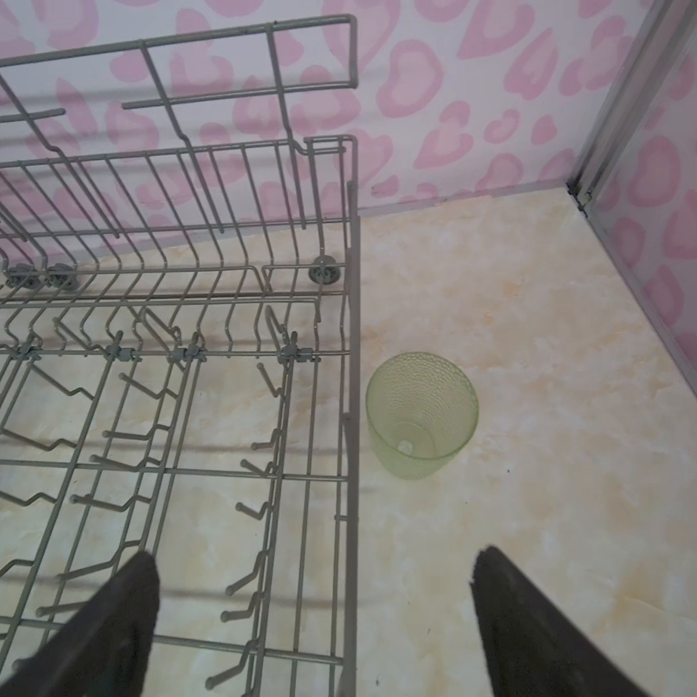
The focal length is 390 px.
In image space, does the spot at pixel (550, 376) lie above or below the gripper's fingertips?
Above.

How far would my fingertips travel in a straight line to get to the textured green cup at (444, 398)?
241 mm.

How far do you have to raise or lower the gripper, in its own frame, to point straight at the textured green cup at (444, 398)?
Down by 83 mm.

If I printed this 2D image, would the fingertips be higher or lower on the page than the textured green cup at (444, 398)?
Lower.

